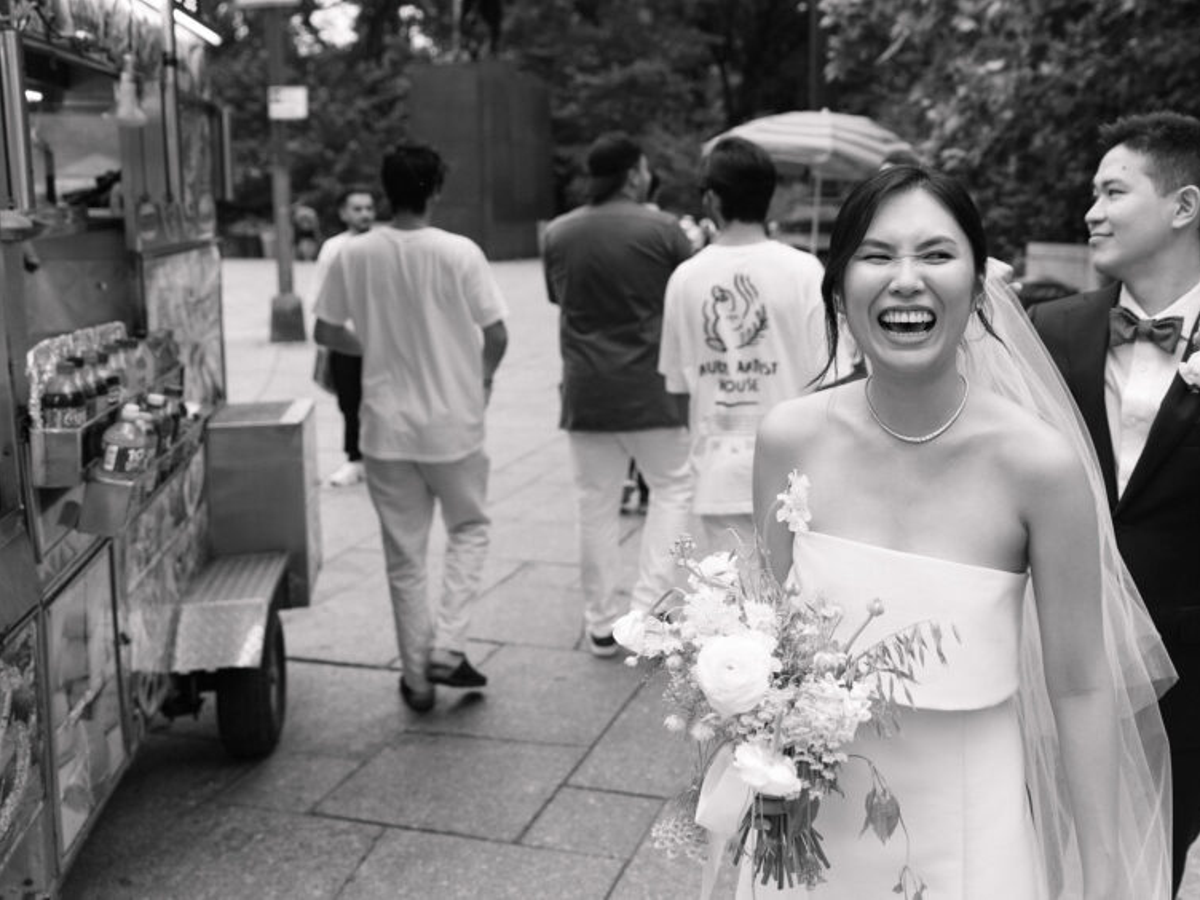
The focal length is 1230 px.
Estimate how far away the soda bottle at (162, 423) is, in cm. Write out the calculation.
Opposite edges: (152, 392), (167, 446)
Physical span ≈ 15.6 cm
Apparent span = √((167 - 152)² + (446 - 392)²) = 56 px
Depth = focal length × physical span / apparent span = 1230 × 15.6 / 56 = 342.6 cm
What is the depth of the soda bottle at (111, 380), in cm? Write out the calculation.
Opposite edges: (108, 351), (114, 408)
Physical span ≈ 14.5 cm
Apparent span = √((114 - 108)² + (408 - 351)²) = 57 px
Depth = focal length × physical span / apparent span = 1230 × 14.5 / 57 = 312.9 cm
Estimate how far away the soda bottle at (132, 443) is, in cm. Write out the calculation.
Opposite edges: (129, 402), (129, 475)
Physical span ≈ 17.7 cm
Apparent span = 475 - 402 = 73 px
Depth = focal length × physical span / apparent span = 1230 × 17.7 / 73 = 298.2 cm
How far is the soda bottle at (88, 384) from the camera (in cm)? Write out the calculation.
Opposite edges: (84, 355), (88, 420)
Physical span ≈ 15.4 cm
Apparent span = √((88 - 84)² + (420 - 355)²) = 65 px
Depth = focal length × physical span / apparent span = 1230 × 15.4 / 65 = 291.4 cm
